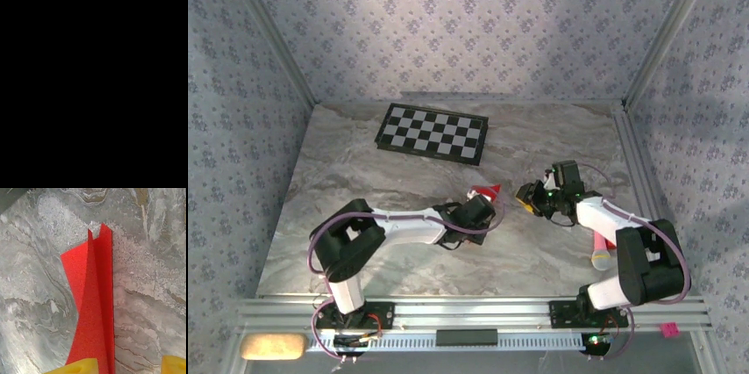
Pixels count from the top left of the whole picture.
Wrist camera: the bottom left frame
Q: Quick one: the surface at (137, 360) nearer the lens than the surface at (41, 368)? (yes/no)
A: Yes.
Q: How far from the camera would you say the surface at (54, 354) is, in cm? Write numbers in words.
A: Thirty-four centimetres.
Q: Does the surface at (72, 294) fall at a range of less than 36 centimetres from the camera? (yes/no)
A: Yes.
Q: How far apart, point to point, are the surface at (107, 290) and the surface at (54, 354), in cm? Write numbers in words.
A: Nineteen centimetres.
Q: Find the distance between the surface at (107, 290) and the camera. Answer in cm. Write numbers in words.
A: Nineteen centimetres.
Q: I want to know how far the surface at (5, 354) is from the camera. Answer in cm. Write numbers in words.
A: Sixty-seven centimetres.
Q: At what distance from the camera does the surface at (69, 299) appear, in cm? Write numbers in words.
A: Twenty-six centimetres.
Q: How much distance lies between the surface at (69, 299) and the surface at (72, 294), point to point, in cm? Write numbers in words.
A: One centimetre.
